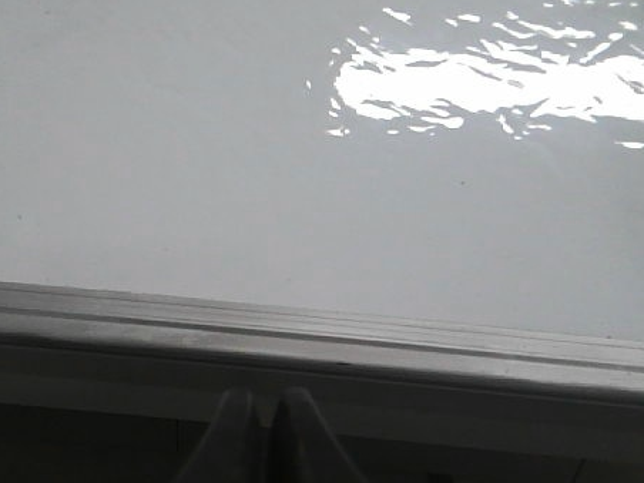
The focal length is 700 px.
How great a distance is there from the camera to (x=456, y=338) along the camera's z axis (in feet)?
0.81

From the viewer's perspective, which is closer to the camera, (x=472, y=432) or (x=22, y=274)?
(x=22, y=274)

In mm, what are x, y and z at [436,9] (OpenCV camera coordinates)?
(43, -89, 273)

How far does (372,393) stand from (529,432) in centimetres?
6.2

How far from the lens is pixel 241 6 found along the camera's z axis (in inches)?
10.56

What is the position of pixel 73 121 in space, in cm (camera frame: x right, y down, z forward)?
(-9.2, -4.4, 25.5)

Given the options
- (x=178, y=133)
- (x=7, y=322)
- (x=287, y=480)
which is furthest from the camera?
(x=178, y=133)

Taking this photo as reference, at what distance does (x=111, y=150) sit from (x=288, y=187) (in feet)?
0.22

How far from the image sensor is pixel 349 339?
24.3 cm

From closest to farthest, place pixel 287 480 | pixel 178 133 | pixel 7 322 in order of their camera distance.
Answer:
1. pixel 287 480
2. pixel 7 322
3. pixel 178 133

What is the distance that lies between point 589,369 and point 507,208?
61 millimetres

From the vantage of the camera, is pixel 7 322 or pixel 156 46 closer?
pixel 7 322

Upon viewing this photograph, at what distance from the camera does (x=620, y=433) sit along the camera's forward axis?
26.5cm

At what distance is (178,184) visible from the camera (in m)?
0.25

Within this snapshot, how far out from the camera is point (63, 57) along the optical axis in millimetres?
260

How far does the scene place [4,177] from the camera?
0.25 meters

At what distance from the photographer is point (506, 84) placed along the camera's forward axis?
269 millimetres

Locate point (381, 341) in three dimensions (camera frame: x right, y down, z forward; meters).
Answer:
(0.020, 0.034, 0.243)

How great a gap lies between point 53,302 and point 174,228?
0.05m

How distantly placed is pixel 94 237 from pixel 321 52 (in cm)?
10.9

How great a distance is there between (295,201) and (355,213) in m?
0.02

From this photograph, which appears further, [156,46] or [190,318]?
[156,46]

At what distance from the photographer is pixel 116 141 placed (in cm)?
25.5
